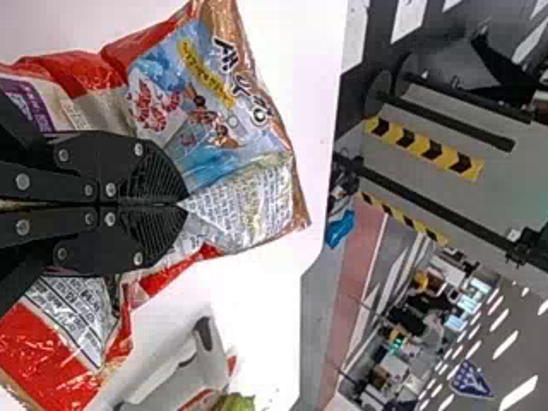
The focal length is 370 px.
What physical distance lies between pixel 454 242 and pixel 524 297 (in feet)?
18.264

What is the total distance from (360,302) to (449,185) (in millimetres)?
3546

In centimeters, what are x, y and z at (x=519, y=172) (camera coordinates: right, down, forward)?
(148.0, -20.2, 212.4)

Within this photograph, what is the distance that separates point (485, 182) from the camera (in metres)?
2.100

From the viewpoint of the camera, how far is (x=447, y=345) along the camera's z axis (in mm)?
7899

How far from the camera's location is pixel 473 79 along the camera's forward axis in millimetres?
4167

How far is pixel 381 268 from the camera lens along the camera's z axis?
18.026ft

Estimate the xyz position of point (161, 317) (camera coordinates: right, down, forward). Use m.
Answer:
(-0.139, 0.140, 0.474)

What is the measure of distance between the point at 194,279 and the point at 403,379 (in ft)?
28.949

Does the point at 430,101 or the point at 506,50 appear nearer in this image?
the point at 430,101

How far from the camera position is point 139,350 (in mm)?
472

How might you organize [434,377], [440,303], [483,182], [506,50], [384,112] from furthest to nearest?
1. [440,303]
2. [434,377]
3. [506,50]
4. [384,112]
5. [483,182]

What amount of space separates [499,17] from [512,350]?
6083 millimetres

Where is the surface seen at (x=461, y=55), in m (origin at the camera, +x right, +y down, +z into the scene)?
(1.802, -1.443, 3.422)

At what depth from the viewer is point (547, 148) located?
2.252 m

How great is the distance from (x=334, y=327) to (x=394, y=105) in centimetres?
354.8

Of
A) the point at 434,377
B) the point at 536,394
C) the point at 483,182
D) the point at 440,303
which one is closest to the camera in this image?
the point at 483,182

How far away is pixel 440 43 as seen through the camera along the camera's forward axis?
9.363ft

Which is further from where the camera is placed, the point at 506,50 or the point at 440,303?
the point at 440,303

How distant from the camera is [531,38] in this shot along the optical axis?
19.509 feet

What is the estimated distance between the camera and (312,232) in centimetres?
70.9

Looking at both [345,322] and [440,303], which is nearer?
[345,322]

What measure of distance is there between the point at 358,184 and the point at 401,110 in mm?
628
